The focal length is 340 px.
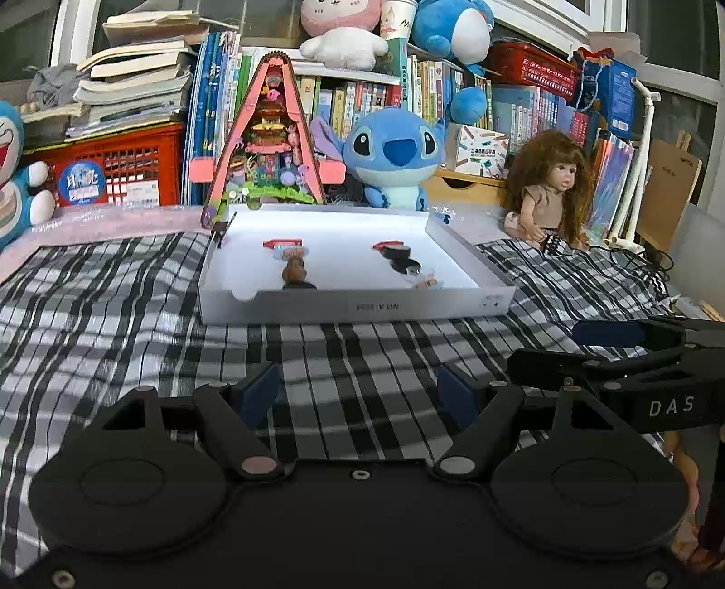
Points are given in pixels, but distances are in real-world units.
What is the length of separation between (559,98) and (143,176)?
0.85 m

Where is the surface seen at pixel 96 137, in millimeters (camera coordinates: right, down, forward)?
(-407, -229, 364)

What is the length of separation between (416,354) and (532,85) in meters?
0.66

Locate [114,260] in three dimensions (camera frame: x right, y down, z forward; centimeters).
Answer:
(-27.4, -2.8, 30.4)

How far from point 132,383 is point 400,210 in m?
0.41

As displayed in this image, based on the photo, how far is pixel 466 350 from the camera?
0.27 metres

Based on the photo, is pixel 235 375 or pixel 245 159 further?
pixel 245 159

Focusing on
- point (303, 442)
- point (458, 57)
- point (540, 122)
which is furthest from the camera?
point (540, 122)

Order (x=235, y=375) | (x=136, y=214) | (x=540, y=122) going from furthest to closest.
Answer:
1. (x=540, y=122)
2. (x=136, y=214)
3. (x=235, y=375)

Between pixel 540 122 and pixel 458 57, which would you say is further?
pixel 540 122

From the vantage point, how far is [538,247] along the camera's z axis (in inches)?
21.17

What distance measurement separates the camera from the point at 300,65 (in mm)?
462

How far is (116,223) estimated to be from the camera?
38.6 centimetres

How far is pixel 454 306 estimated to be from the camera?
305 mm

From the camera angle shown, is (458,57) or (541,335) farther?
(458,57)

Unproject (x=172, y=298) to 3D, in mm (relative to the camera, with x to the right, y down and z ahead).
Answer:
(-162, 11, 260)

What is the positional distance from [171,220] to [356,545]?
0.48 metres

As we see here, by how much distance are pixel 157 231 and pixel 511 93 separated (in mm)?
726

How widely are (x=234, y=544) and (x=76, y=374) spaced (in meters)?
0.23

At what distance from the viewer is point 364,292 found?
274mm

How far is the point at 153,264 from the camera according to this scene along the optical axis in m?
0.29

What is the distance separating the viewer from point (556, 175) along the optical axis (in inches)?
20.46

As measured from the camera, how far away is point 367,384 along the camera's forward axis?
8.93 inches
